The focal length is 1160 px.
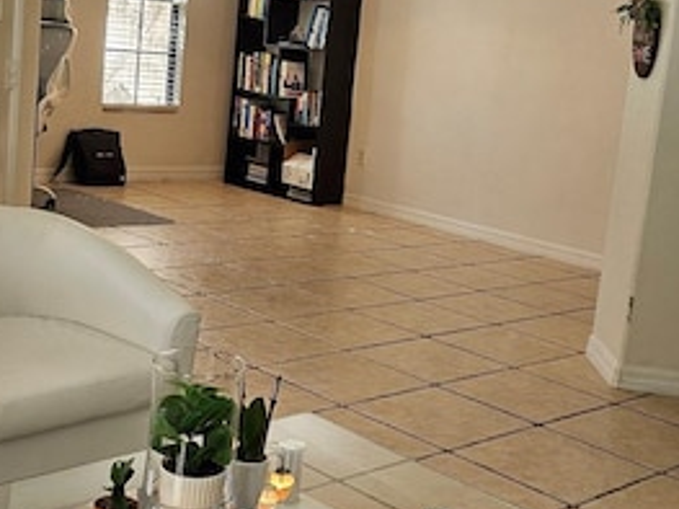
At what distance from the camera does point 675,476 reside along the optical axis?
11.7 ft

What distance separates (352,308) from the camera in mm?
5214

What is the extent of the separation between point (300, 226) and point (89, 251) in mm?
4353

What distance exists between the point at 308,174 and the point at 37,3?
12.6 feet

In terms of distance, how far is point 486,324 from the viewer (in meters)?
5.23

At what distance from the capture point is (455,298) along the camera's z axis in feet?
18.7

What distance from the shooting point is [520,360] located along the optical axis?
4693 mm

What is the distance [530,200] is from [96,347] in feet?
15.7

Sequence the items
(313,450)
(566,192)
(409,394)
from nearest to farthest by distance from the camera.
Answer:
(313,450)
(409,394)
(566,192)

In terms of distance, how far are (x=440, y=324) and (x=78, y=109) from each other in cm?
386

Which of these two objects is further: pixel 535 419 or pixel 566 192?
pixel 566 192

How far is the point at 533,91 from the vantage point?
708 centimetres

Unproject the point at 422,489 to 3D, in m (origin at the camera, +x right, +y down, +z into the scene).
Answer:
(0.16, 0.45, 2.23)

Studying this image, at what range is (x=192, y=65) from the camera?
8.50 metres

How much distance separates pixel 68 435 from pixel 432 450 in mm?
1349

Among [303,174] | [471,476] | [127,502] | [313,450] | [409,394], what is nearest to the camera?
[127,502]

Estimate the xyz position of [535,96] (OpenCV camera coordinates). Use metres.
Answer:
(1.20, -0.97, 7.07)

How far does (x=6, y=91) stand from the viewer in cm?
415

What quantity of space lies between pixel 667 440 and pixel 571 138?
328 centimetres

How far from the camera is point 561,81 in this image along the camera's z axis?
6909 millimetres

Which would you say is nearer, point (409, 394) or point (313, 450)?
point (313, 450)

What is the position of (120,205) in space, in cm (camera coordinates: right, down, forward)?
(-138, -31, 729)
